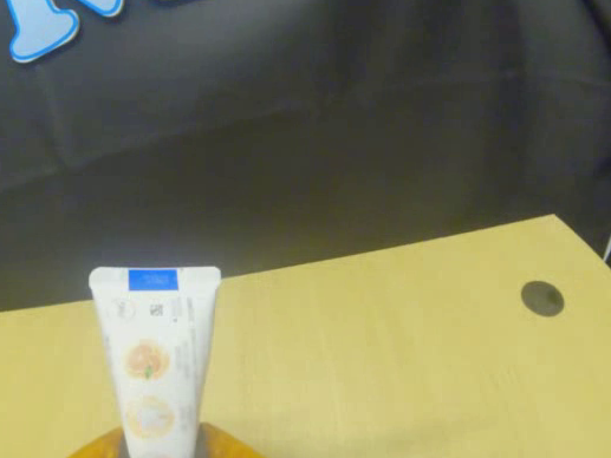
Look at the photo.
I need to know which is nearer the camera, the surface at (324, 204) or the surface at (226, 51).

The surface at (226, 51)

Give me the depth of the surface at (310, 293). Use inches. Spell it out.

Sixteen inches

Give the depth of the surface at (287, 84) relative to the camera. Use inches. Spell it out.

Fifteen inches

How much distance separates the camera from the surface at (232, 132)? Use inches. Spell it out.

Sixteen inches

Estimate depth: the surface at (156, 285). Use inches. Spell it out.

Four inches

